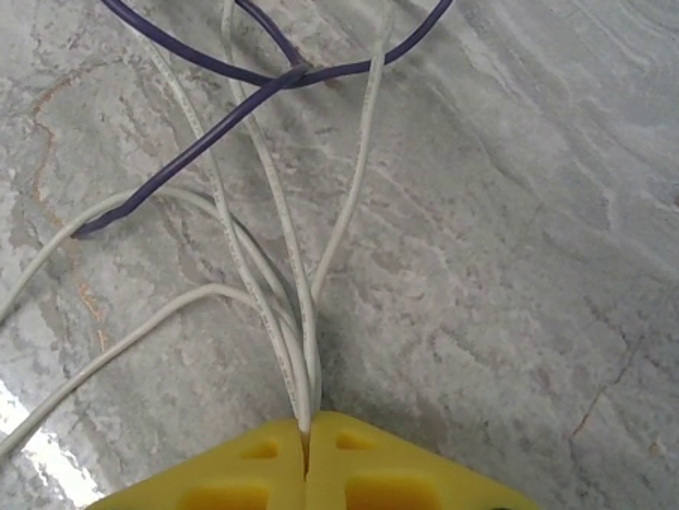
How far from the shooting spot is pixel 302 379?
95 millimetres

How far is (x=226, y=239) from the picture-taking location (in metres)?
0.104

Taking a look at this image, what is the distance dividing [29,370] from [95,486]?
0.023m

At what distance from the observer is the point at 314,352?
0.319 ft

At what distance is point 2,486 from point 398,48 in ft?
0.341

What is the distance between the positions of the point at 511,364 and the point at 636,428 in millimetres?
21

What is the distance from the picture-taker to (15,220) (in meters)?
0.104

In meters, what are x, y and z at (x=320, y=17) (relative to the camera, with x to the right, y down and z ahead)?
(-0.004, -0.047, 0.113)

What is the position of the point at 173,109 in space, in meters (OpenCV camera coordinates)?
(-0.032, -0.028, 0.109)

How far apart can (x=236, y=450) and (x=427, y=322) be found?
0.039 meters

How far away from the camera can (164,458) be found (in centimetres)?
9.7

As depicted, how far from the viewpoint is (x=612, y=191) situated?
0.348ft

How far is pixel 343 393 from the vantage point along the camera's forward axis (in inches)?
3.90

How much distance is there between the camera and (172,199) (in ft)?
0.346

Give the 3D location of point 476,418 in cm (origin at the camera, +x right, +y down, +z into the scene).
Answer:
(2.2, 2.7, 9.8)

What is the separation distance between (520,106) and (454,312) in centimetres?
4.0

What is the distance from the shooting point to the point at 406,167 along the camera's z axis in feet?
0.350

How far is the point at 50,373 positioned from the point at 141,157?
0.137 ft
